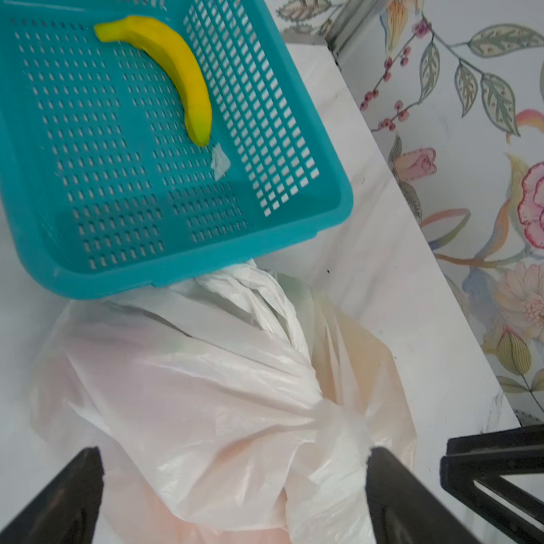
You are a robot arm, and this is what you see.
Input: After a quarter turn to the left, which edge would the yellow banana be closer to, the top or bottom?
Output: bottom
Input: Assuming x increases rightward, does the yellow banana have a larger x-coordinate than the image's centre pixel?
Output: no
